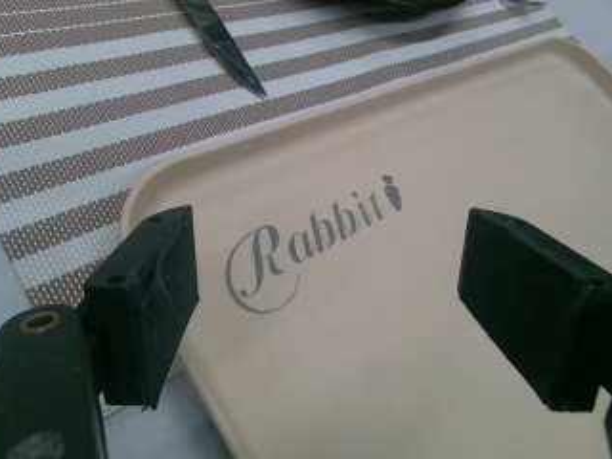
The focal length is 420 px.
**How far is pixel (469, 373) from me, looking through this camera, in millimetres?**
173 millimetres

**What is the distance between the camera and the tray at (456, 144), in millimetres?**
240 millimetres

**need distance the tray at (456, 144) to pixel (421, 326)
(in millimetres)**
116 millimetres

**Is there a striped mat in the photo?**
Yes

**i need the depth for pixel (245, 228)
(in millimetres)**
168 millimetres

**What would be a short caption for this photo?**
Open gripper over a cream tray

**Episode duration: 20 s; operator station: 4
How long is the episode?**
20 s

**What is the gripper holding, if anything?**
Nothing

